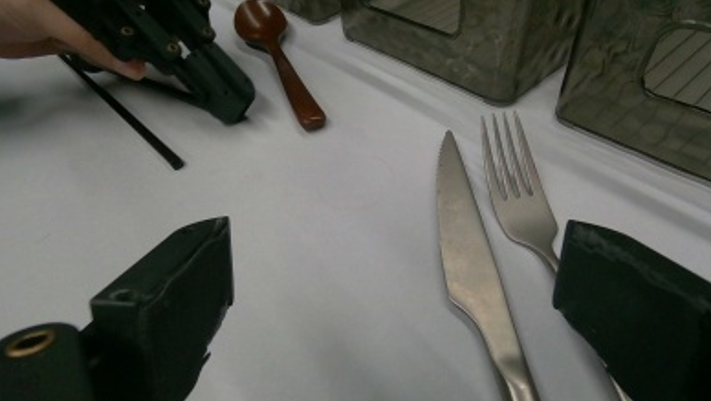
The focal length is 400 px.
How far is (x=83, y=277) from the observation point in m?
0.183

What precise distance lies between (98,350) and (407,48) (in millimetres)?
242

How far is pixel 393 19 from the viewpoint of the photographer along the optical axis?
9.96 inches

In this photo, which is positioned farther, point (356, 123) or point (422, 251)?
point (356, 123)

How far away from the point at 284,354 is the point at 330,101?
0.157m

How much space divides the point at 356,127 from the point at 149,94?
171 millimetres

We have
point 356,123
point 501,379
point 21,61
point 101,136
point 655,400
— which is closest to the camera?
point 655,400

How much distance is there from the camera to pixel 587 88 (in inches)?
7.89

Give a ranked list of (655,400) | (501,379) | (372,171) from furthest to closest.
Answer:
(372,171) > (501,379) > (655,400)

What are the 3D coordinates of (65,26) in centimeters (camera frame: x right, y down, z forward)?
(-15.6, -9.3, 21.3)

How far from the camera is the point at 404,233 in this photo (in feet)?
0.576

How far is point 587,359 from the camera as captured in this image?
0.138m

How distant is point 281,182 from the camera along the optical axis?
0.205 metres

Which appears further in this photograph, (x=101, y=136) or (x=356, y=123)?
(x=101, y=136)

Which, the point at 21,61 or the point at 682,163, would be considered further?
the point at 21,61

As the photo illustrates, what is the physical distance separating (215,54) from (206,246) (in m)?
0.193

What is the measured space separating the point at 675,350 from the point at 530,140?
0.556 feet

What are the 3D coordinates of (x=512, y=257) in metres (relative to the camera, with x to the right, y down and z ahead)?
(0.066, 0.024, 0.168)

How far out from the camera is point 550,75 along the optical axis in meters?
0.250

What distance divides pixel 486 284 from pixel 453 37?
0.478 feet

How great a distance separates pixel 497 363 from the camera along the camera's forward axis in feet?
0.444

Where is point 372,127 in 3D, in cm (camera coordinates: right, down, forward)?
(1.0, -4.1, 22.4)

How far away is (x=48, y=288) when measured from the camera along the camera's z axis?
0.182 m
